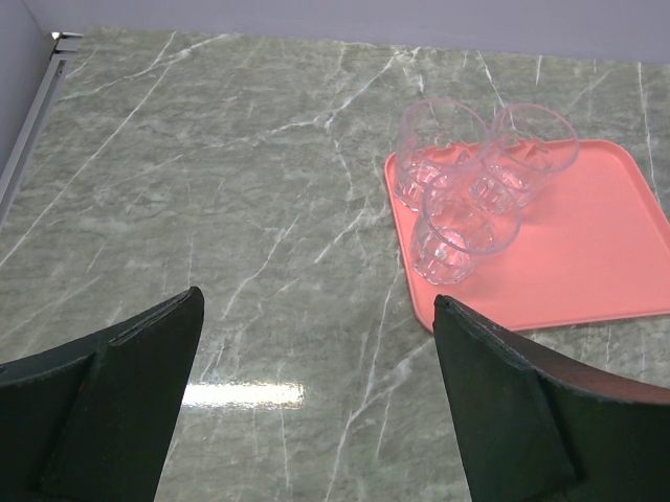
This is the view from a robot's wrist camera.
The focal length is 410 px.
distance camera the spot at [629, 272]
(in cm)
around 42.7 cm

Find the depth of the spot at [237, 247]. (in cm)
around 41.1 cm

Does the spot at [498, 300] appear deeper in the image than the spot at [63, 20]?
no

